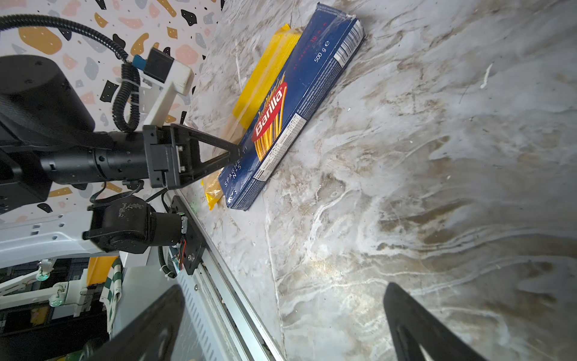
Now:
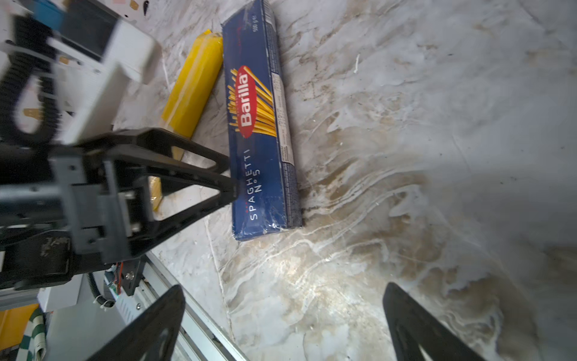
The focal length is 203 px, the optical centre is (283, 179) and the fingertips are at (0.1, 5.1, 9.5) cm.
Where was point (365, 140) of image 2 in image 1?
[488, 179]
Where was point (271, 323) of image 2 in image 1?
[330, 357]
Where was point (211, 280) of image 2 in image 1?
[266, 286]
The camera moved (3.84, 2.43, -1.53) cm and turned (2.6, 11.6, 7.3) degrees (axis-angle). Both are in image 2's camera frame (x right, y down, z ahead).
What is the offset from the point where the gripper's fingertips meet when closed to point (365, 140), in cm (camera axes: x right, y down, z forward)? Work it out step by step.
Same point in image 1: (488, 179)
Lens distortion: small
Without the rotation = (488, 179) rotated by (-2.6, -11.6, -7.3) degrees = (417, 168)
Shift in x = 417 - 365 = 52 px
Pixels from centre = 417 - 283 = 134 px
Depth = (focal length × move right - pixels from centre × move ahead) / shift = (203 × 3.84 - 134 × (-1.53)) / 52 = (779.52 - (-205.02)) / 52 = 984.54 / 52 = 18.9 cm
Right of the camera ≈ 7.6 cm
Down from the camera ≈ -3.4 cm
From the fingertips = (right, down, depth) - fingertips = (7.6, -3.4, 18.9) - (0.1, 5.1, 9.5) = (7.5, -8.5, 9.4) cm
Between the fingers? no
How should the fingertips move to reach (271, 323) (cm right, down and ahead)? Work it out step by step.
Same point in image 1: (330, 357)
Lens distortion: small
Without the rotation = (330, 357) rotated by (-2.6, -11.6, -7.3) degrees = (312, 362)
Shift in x = 312 - 271 = 41 px
Pixels from centre = 312 - 283 = 29 px
Depth = (focal length × move right - pixels from centre × move ahead) / shift = (203 × 3.84 - 29 × (-1.53)) / 41 = (779.52 - (-44.37)) / 41 = 823.89 / 41 = 20.1 cm
Right of the camera ≈ -1.2 cm
Down from the camera ≈ 13.4 cm
From the fingertips = (right, down, depth) - fingertips = (-1.2, 13.4, 20.1) - (0.1, 5.1, 9.5) = (-1.3, 8.3, 10.6) cm
Between the fingers? no
